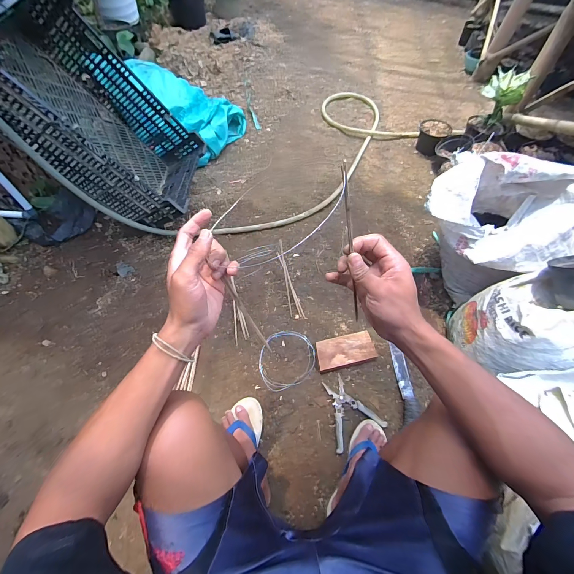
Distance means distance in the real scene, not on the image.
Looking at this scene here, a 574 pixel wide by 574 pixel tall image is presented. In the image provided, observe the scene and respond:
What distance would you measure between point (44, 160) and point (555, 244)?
1.42 meters

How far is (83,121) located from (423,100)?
66.51 inches

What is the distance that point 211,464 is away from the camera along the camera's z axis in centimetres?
36.7

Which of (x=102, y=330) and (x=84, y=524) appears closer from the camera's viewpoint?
(x=84, y=524)

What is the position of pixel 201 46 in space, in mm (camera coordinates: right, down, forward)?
(-500, -1401, 1672)

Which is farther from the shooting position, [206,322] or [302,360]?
[302,360]

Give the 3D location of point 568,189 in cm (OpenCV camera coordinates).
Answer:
(75.9, -26.4, 77.4)

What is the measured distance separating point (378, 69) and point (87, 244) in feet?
6.48

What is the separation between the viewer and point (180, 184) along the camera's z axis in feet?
3.60

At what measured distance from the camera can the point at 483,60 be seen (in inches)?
67.11

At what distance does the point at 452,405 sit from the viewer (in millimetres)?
343

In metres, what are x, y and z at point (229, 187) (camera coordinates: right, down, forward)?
(-0.253, -0.433, 1.253)

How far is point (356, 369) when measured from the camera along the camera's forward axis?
2.837 feet

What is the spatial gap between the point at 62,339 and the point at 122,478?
0.76m

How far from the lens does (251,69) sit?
1639mm

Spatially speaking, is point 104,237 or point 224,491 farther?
point 104,237

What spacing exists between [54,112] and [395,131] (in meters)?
1.39

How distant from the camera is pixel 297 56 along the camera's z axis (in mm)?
1880

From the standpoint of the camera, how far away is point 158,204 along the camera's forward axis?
965mm

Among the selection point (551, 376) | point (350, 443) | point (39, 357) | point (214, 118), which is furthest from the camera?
point (214, 118)

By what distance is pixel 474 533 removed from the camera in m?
0.36

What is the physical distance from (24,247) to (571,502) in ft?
4.74

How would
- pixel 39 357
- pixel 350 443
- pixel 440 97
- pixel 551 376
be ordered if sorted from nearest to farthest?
pixel 551 376 → pixel 350 443 → pixel 39 357 → pixel 440 97
